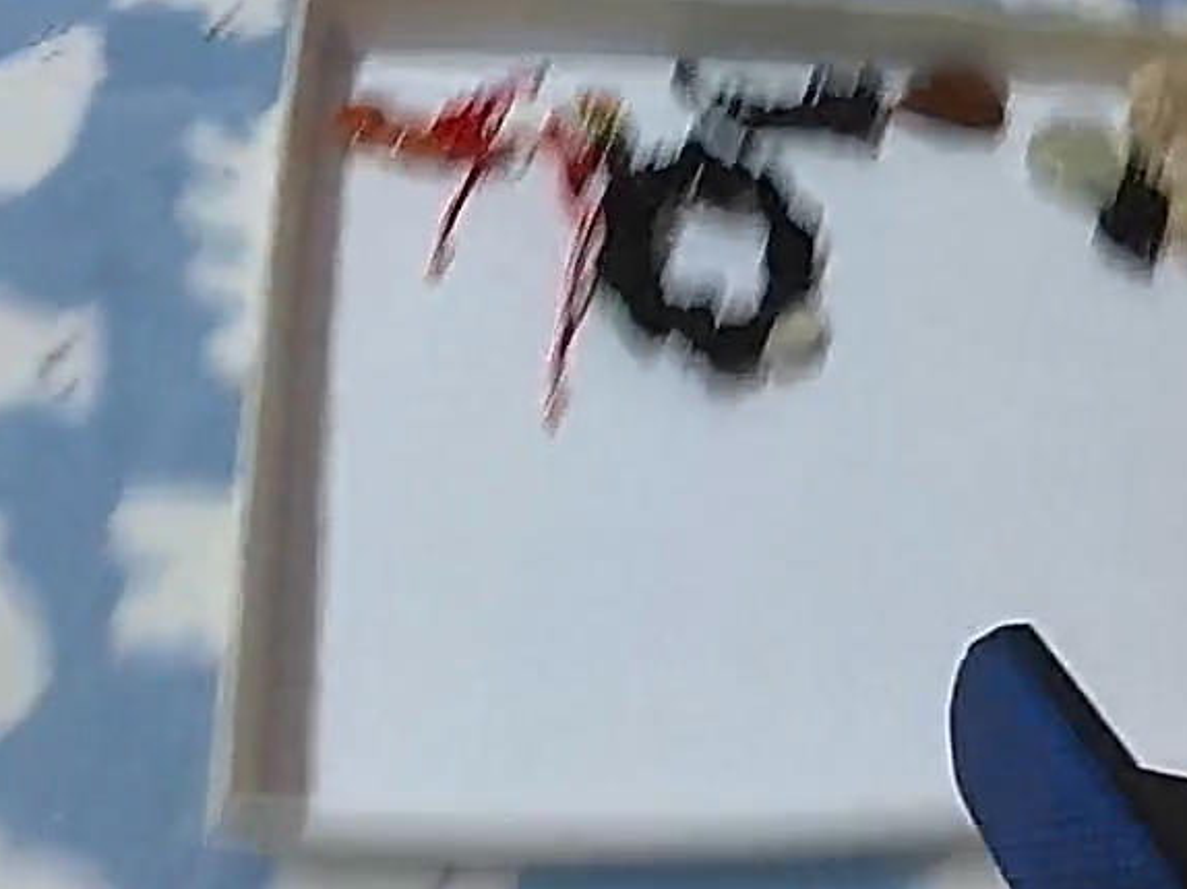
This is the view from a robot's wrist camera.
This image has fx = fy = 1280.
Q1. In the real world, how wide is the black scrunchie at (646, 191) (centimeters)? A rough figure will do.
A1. 6 cm

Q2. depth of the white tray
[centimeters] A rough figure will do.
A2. 28 cm

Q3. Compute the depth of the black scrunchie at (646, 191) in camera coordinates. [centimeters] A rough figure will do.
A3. 33 cm

